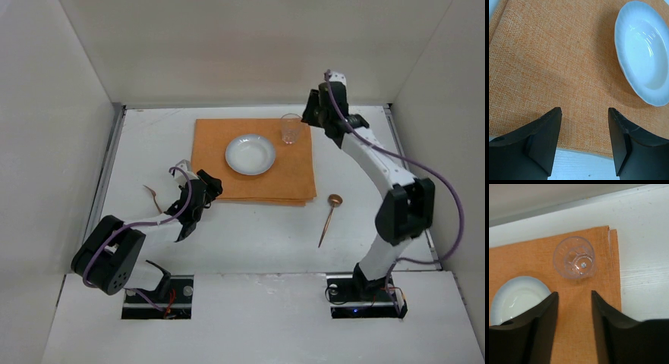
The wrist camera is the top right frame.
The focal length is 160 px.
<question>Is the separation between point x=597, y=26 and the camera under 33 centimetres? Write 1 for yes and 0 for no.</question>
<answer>1</answer>
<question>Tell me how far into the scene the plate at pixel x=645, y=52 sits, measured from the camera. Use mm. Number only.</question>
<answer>293</answer>
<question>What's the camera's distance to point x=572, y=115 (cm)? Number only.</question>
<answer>19.4</answer>
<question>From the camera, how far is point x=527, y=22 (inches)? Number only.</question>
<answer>7.0</answer>
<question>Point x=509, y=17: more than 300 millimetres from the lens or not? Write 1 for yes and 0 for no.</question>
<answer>0</answer>
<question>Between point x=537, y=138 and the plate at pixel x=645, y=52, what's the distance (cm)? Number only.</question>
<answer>27.5</answer>
